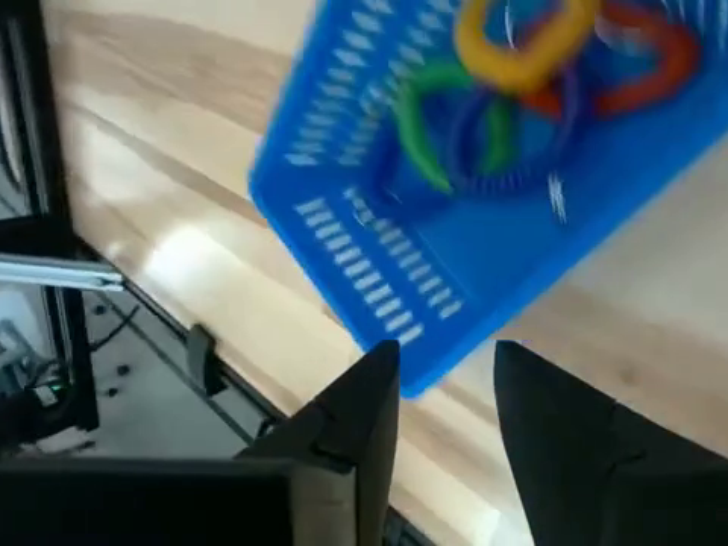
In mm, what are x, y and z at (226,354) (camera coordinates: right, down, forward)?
(-105, 63, 390)

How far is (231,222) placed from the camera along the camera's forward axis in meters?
0.34

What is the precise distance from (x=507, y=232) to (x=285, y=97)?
0.10 m

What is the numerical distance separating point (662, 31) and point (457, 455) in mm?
205

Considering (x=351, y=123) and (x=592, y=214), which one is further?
(x=351, y=123)

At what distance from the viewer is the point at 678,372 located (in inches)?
6.58

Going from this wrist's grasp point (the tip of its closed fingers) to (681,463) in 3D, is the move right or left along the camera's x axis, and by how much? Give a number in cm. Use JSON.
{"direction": "right", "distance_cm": 1.8}

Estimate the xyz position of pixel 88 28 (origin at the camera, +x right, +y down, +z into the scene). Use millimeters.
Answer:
(-215, -192, 403)

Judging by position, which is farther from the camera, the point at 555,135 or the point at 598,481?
the point at 555,135

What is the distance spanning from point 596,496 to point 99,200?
1.695 feet

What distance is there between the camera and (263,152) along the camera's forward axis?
0.20 m

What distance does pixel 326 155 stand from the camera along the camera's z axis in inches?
8.48

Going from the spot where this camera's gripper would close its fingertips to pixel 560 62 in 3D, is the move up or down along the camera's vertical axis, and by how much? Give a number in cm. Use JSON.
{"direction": "up", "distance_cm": 8.4}

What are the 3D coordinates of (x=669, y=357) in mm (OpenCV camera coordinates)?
(110, 30, 168)

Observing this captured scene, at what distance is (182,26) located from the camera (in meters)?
0.32

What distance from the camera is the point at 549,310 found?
7.70 inches

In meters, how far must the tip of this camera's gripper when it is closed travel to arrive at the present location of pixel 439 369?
0.06

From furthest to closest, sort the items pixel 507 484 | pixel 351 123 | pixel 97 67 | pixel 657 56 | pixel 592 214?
pixel 97 67, pixel 507 484, pixel 351 123, pixel 592 214, pixel 657 56

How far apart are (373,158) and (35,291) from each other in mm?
554

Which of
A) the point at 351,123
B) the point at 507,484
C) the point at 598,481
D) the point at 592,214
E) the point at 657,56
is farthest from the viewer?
the point at 507,484

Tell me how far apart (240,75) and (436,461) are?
244 mm

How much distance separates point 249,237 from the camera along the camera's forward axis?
0.33m

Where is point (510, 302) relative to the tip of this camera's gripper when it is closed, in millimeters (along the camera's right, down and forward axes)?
(24, -11, 35)

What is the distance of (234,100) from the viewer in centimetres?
30.1

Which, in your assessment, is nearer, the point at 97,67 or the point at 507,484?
the point at 507,484

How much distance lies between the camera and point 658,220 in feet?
0.52

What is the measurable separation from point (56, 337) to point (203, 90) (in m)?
0.45
